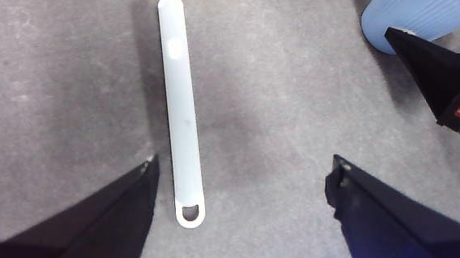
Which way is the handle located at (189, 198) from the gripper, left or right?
left

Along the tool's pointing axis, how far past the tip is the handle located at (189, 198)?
roughly 90 mm

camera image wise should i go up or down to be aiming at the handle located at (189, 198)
down

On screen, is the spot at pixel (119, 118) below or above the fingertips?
above

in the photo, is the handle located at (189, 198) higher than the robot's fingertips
no

